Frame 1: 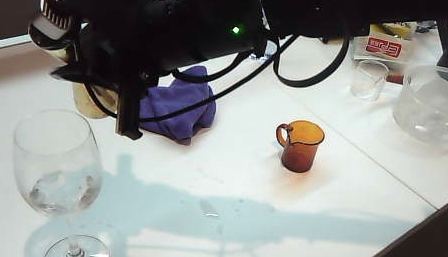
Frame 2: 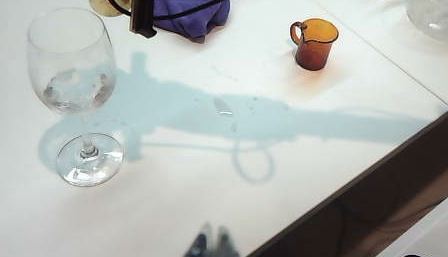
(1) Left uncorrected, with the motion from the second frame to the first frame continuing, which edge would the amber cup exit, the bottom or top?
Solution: Bottom.
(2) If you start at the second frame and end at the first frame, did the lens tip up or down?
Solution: Up.
